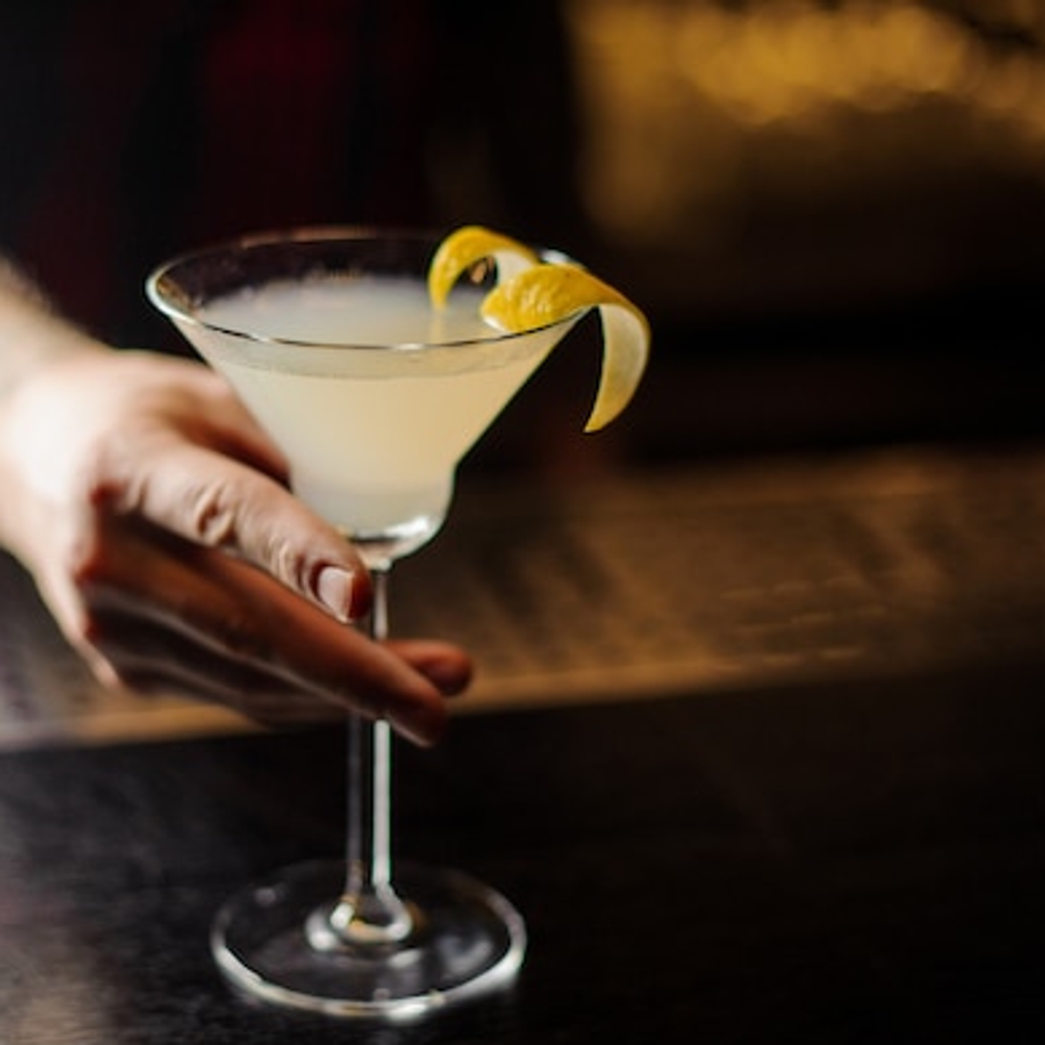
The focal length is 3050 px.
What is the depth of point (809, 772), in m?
0.765
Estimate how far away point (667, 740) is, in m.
0.782
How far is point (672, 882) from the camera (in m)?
0.711
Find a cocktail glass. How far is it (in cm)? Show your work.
Location: (385, 498)
Edge pixels: (342, 235), (380, 1014)
Size in the image = √((380 − 342)² + (1014 − 235)²) = 780 px
True size ≈ 17.8 cm
Distance from the camera = focal length × true size ÷ size in the image = 3050 × 17.8 ÷ 780 = 69.6 cm
